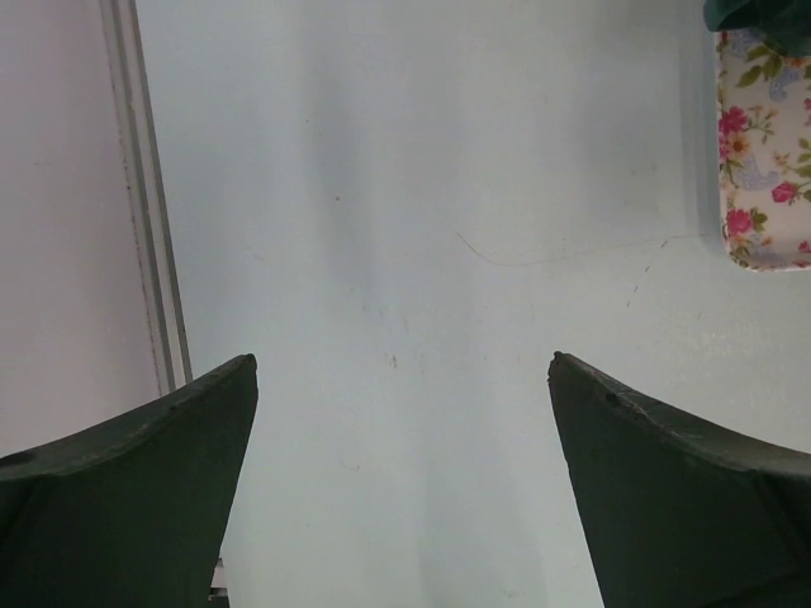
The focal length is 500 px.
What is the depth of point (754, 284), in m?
0.32
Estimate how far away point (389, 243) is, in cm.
36.5
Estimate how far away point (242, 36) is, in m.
0.36
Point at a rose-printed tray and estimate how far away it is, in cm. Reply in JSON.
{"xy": [764, 95], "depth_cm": 30.8}
